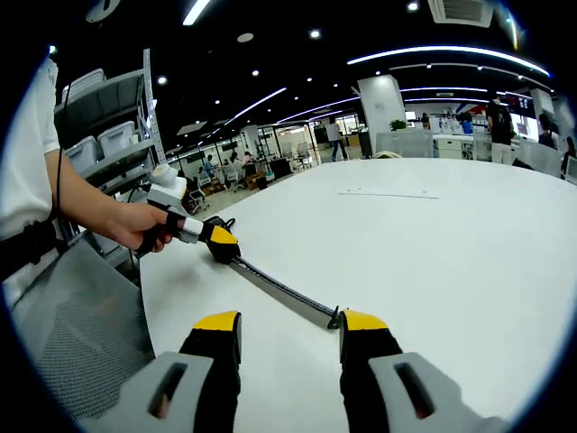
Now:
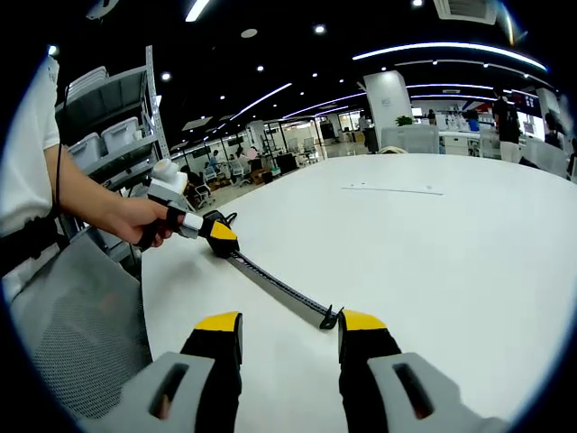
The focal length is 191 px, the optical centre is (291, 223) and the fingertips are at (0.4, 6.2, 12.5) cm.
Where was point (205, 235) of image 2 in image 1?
[205, 240]
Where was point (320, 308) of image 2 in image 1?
[326, 309]
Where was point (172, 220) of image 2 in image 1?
[172, 225]
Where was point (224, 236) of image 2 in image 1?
[224, 241]
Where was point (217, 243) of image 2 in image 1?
[218, 247]
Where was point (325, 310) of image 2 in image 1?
[331, 311]
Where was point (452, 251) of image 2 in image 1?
[448, 252]
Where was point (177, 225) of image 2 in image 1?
[177, 229]
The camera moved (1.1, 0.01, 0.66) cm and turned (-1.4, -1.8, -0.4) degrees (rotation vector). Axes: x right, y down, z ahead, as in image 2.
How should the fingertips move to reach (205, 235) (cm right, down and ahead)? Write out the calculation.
In image 1: (205, 240)
Lens distortion: small
Corrected for the turn = (205, 240) rotated by (1.4, 1.8, 0.4) degrees = (212, 235)
Parallax in x = 212 - 205 = 7 px, too small to triangulate
Estimated depth: about 31.8 cm
Right of the camera: about -15.4 cm
Down from the camera: about 2.2 cm
From the fingertips = (right, down, depth) - fingertips = (-15.4, 2.2, 31.8) - (0.4, 6.2, 12.5) = (-15.8, -4.0, 19.3) cm
Between the fingers? no
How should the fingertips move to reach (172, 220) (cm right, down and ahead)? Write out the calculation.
In image 1: (172, 225)
Lens distortion: too large to triangulate
Estimated depth: about 28.0 cm
Right of the camera: about -20.1 cm
Down from the camera: about -0.5 cm
From the fingertips = (right, down, depth) - fingertips = (-20.1, -0.5, 28.0) - (0.4, 6.2, 12.5) = (-20.5, -6.7, 15.5) cm
Between the fingers? no
